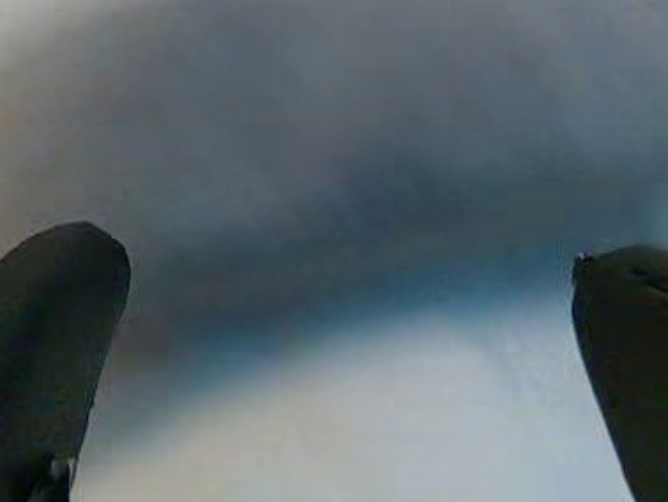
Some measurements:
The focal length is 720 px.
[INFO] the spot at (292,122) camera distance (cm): 28
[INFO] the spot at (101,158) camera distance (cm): 26
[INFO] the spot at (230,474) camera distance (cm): 32
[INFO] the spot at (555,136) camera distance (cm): 32
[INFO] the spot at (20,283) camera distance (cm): 8
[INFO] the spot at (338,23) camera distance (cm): 29
